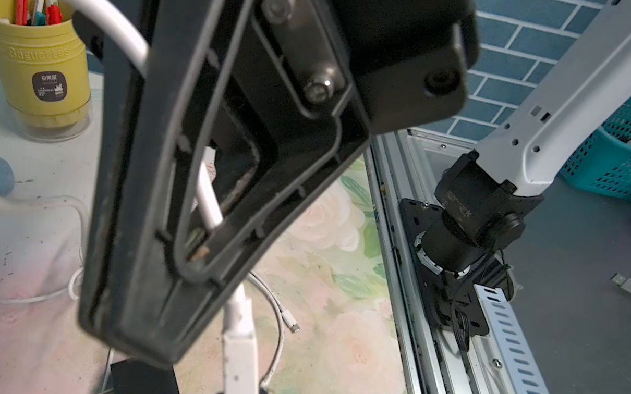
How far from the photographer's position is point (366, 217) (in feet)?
1.74

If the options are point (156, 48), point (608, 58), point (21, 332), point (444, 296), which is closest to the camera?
point (156, 48)

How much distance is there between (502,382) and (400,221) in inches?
7.97

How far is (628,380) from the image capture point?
490 millimetres

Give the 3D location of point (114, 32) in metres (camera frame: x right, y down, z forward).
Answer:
(-0.035, -0.027, 0.055)

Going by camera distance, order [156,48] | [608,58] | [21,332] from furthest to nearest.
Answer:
[608,58] > [21,332] > [156,48]

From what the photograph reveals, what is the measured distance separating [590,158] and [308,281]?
0.59 m

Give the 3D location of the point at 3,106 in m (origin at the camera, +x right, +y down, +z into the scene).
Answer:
(-0.461, -0.126, 0.434)

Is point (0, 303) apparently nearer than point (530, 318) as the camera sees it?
Yes

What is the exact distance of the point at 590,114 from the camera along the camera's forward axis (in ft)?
1.18

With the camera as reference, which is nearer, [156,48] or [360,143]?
[156,48]

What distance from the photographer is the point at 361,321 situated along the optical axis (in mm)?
411

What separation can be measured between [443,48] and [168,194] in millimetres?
67

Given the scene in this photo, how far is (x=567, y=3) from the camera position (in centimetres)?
62.3

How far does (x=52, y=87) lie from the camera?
378mm

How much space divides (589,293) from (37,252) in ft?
2.33

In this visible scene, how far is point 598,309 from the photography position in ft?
1.83

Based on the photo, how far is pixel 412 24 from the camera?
8.7 cm

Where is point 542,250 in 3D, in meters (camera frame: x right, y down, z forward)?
(0.326, 0.075, 0.610)

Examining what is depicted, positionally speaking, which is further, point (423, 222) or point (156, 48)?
point (423, 222)

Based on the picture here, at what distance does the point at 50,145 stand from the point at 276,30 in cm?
49.5

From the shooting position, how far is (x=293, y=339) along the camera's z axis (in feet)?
1.20

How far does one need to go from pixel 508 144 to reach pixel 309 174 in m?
0.37
